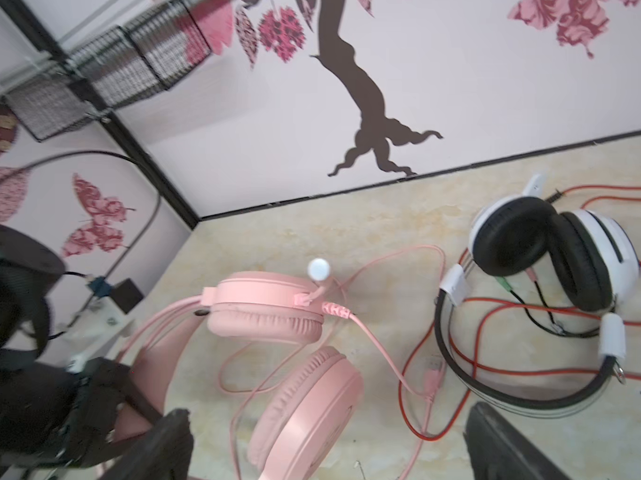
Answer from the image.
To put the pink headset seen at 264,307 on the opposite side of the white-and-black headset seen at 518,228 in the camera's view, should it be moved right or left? right
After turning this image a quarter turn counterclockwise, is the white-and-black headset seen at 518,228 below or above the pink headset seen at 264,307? above
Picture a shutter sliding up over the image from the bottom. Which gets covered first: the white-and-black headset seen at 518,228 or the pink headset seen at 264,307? the pink headset
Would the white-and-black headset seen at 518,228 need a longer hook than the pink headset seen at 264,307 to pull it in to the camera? yes
